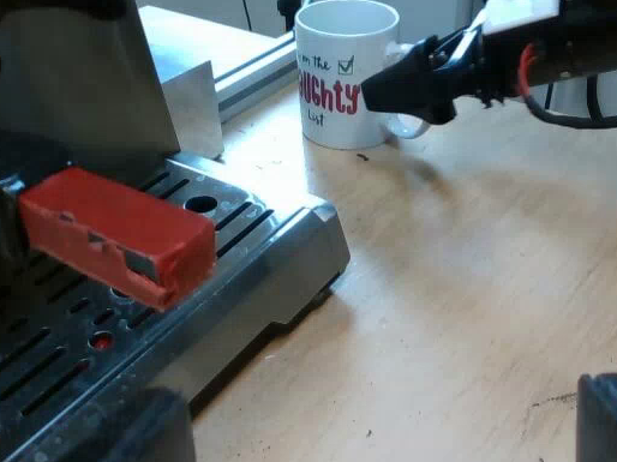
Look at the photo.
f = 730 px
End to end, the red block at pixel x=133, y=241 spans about 50 mm.
